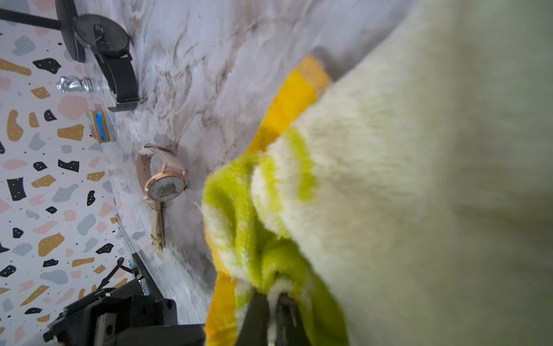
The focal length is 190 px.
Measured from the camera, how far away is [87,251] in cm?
59.9

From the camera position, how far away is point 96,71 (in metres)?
0.350

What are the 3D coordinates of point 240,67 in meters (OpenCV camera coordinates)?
(-0.017, -0.051, 0.101)

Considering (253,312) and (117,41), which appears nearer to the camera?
(253,312)

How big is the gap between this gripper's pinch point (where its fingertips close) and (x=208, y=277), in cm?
12.7

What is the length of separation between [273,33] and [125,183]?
44.0cm

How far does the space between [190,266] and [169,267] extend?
101mm

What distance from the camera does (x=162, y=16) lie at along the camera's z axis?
0.474 feet

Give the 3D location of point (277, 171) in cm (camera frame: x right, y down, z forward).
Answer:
(0.2, 0.0, 6.7)

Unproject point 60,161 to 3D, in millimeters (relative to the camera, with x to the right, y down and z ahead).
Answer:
(-567, -25, 516)

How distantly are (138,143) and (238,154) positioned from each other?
0.717 ft

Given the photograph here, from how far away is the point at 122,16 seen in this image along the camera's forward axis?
0.662ft

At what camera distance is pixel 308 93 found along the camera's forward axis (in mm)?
72

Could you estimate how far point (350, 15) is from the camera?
61 millimetres

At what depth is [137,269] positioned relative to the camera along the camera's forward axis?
466 mm

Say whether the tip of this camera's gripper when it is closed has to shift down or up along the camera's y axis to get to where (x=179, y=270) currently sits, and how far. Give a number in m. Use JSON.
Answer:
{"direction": "down", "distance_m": 0.073}

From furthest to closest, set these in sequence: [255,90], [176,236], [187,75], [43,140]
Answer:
[43,140] > [176,236] > [187,75] > [255,90]

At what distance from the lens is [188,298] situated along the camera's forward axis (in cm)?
25.9

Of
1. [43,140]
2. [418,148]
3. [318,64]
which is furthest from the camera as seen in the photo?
[43,140]

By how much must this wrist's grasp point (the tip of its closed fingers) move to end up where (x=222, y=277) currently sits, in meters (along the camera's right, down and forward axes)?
(-0.025, -0.003, -0.002)

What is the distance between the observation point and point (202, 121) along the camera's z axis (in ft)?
0.451

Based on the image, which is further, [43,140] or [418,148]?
[43,140]

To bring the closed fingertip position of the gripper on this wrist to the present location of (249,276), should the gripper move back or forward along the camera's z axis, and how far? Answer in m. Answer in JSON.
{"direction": "back", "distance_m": 0.017}

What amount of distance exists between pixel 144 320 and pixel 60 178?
23.87 inches

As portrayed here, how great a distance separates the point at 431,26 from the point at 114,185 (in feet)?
2.168

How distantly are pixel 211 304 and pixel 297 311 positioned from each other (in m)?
0.045

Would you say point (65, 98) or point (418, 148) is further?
point (65, 98)
